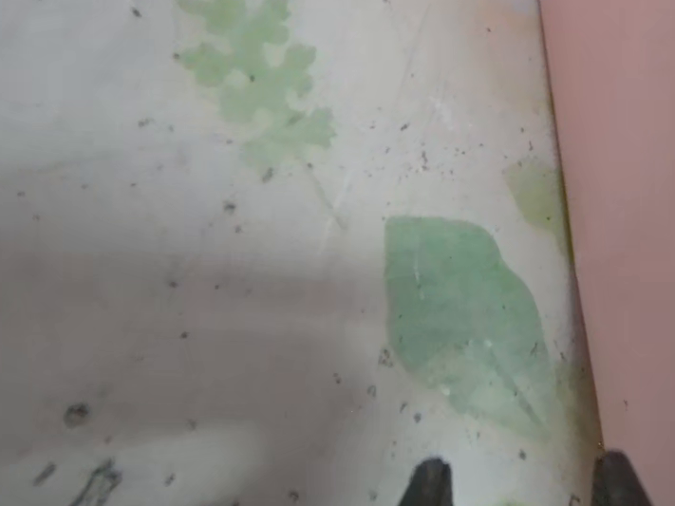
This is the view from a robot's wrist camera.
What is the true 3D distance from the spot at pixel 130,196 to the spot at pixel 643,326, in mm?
My estimate is 91 mm.
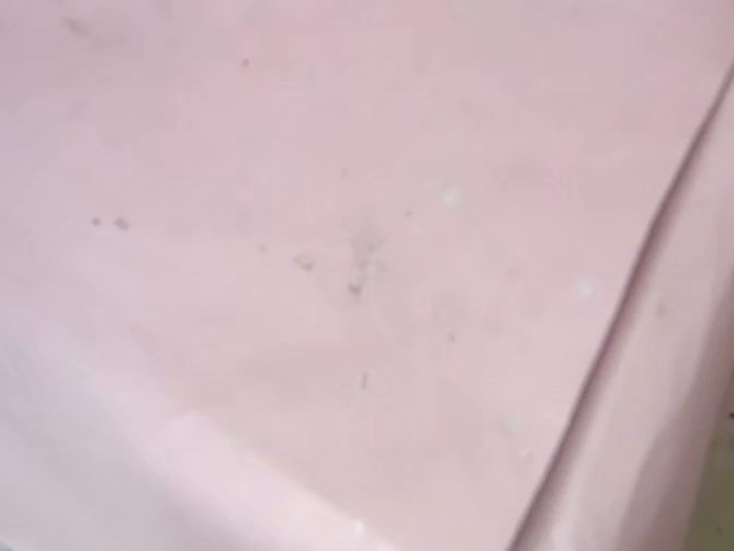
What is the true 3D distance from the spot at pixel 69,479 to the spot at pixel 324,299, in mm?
My estimate is 53 mm.
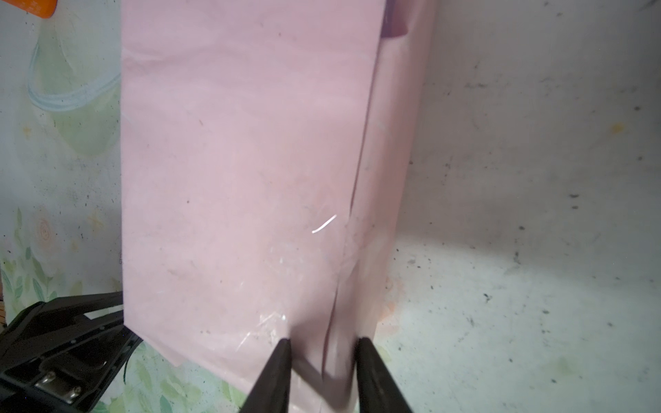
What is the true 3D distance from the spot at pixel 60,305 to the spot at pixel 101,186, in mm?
My estimate is 136 mm.
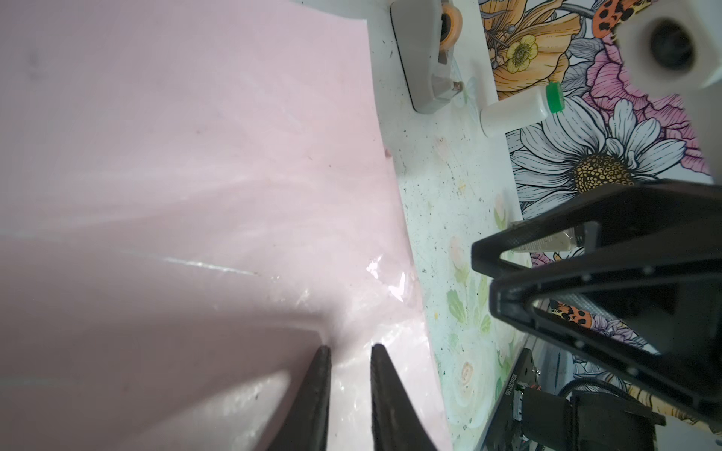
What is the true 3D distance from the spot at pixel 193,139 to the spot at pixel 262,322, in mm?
My estimate is 53 mm.
